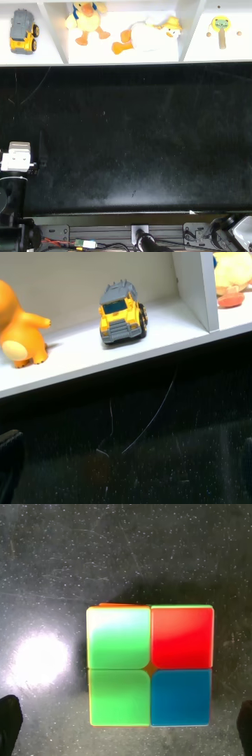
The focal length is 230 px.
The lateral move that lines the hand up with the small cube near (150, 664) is 0.8 centimeters right.
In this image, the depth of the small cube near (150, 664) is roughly 9.5 centimeters.
